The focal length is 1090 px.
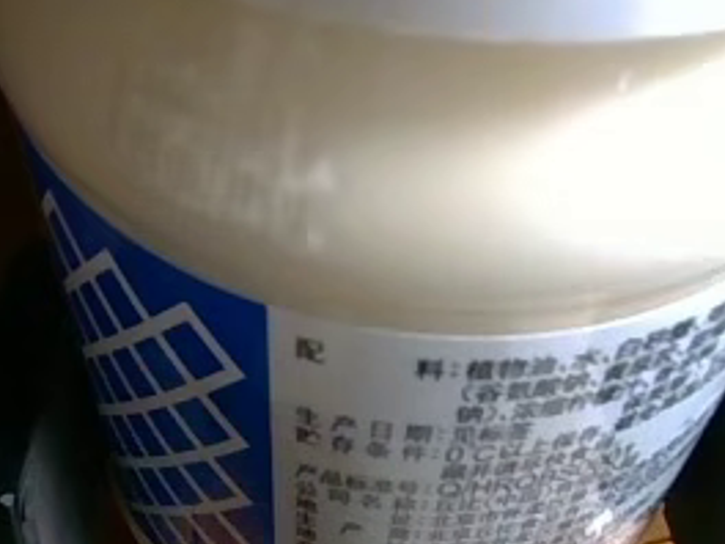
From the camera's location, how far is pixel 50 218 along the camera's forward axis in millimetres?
69

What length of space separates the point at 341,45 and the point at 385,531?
0.119 ft

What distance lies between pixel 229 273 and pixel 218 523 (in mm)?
28

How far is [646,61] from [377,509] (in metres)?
0.035

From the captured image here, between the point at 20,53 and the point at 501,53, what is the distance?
0.027 m

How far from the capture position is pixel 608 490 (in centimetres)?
7.6

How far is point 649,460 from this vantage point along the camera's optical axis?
7.6 cm

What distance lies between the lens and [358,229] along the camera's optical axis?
55mm

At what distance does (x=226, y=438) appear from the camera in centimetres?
7.1

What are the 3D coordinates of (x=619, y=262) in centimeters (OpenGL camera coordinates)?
(1.3, 0.1, -5.7)

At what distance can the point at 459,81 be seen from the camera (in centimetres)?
5.4

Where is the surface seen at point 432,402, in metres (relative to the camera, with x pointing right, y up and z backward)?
(0.004, -0.007, -0.064)

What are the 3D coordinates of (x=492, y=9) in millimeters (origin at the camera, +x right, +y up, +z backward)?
(6, 12, -50)

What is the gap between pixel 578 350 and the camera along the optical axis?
0.201 feet

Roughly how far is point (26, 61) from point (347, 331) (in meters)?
0.024

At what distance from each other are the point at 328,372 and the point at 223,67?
0.019 metres

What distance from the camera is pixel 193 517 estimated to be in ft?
0.268

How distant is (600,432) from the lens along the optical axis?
2.71 inches
